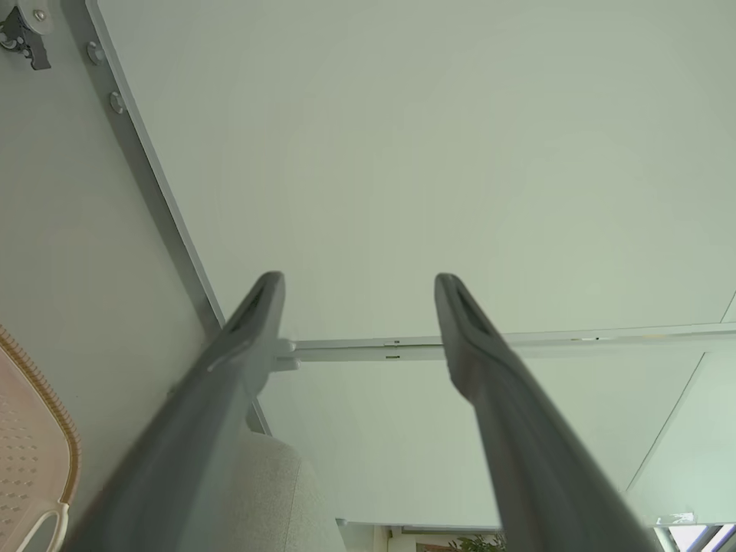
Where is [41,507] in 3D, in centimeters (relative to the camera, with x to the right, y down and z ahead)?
(-35.8, 25.6, 38.0)

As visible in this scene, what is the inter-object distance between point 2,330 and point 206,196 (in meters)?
0.434

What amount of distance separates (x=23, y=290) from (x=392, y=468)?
1.045 meters

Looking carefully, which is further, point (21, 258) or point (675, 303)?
point (675, 303)

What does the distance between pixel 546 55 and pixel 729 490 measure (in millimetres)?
1423

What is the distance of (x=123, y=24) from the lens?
53.8 centimetres

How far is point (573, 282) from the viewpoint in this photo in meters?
0.774

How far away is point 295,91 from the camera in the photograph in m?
0.591

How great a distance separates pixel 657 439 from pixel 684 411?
0.398 ft

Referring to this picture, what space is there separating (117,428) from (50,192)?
1.354 ft

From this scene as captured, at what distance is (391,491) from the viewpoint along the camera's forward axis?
1238 mm

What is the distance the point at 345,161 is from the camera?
65.4 centimetres

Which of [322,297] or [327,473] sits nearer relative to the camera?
[322,297]

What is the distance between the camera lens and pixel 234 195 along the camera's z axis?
2.289 feet

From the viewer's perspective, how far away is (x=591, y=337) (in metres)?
0.851

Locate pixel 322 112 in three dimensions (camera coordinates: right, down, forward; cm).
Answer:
(-7.5, -27.3, 60.8)

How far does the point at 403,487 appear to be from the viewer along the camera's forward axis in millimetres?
1218

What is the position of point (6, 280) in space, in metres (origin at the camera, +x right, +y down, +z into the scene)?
(-0.477, 0.007, 0.453)

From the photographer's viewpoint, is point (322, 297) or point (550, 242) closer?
point (550, 242)

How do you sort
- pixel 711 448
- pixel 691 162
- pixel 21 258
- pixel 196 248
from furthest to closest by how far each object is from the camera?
1. pixel 711 448
2. pixel 196 248
3. pixel 691 162
4. pixel 21 258

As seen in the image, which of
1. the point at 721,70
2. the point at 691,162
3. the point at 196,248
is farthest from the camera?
the point at 196,248

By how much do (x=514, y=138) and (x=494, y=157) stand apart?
0.138 ft

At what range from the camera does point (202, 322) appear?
0.922 metres
